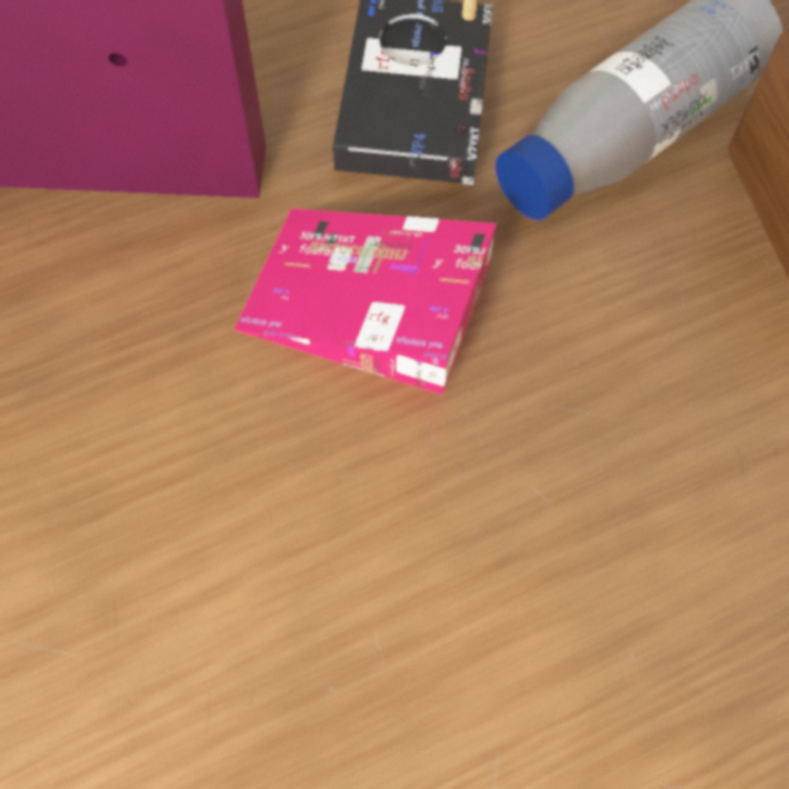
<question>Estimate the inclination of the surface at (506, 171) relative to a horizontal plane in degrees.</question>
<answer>90</answer>
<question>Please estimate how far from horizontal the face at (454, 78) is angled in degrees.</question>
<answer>0</answer>
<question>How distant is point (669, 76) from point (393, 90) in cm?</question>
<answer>11</answer>
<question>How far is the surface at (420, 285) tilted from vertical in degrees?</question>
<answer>71</answer>
